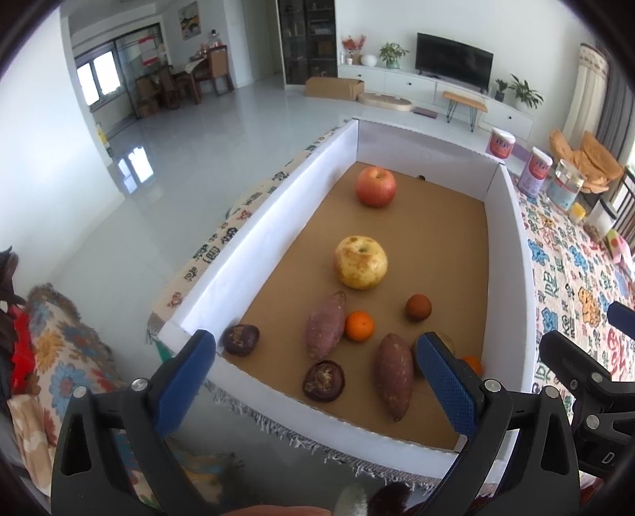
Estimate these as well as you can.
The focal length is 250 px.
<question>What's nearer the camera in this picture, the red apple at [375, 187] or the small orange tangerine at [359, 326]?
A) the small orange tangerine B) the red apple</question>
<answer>A)</answer>
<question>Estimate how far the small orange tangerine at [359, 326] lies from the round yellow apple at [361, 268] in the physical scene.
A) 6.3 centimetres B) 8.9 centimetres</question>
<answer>A)</answer>
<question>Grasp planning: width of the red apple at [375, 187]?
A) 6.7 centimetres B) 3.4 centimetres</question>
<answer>A)</answer>
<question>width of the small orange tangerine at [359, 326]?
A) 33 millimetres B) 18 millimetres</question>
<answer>A)</answer>
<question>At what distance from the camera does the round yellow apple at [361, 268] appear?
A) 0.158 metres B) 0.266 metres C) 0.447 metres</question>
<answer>B)</answer>
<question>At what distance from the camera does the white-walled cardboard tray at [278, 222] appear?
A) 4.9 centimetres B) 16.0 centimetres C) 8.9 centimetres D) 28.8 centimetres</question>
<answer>D)</answer>
